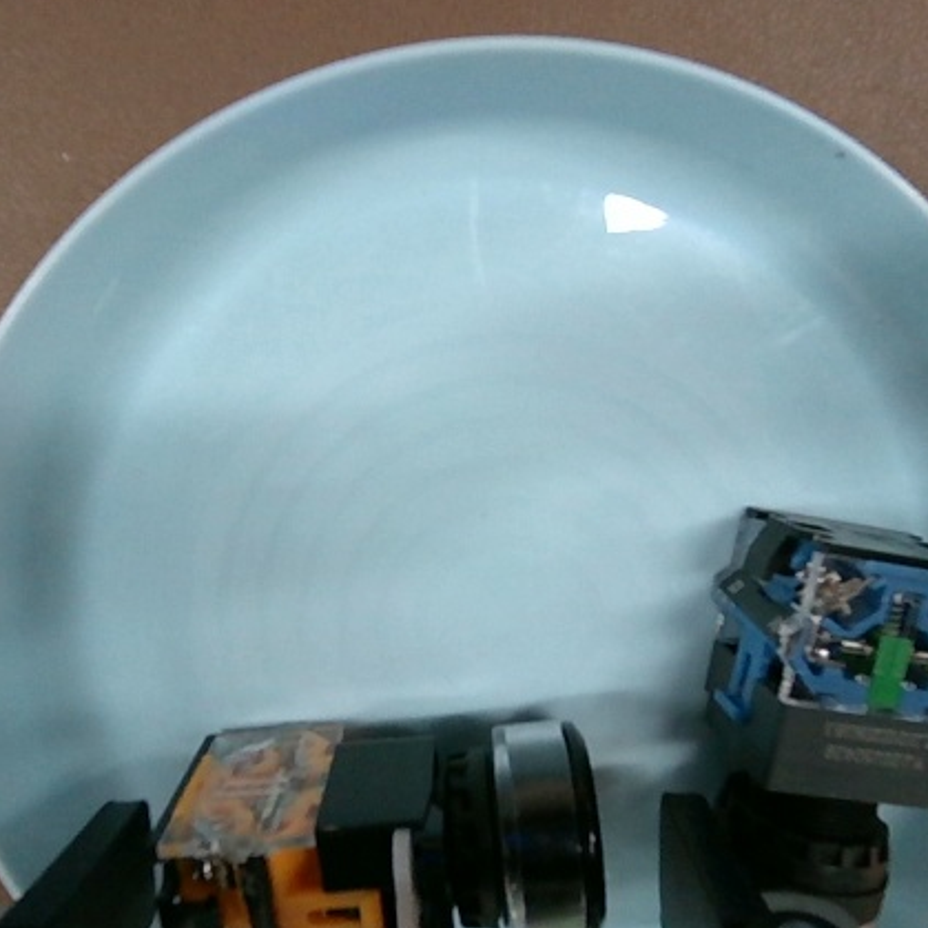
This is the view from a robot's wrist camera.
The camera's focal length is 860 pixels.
From the current fingertip position, the light blue plate at (393, 404) is reached by moving 0 centimetres left, 8 centimetres up and 1 centimetre back.
